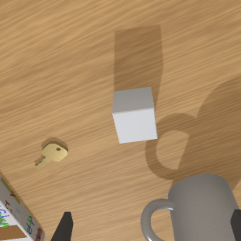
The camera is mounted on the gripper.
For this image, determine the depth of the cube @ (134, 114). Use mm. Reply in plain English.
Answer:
About 174 mm from the camera.
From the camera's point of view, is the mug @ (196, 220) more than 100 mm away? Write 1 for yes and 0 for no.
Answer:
1
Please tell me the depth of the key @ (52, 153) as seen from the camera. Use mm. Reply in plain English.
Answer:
237 mm, roughly.
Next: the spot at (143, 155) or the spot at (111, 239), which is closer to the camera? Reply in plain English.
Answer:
the spot at (143, 155)
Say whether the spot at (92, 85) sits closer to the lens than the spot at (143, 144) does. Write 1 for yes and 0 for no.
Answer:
1
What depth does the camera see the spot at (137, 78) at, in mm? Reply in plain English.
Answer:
About 189 mm.
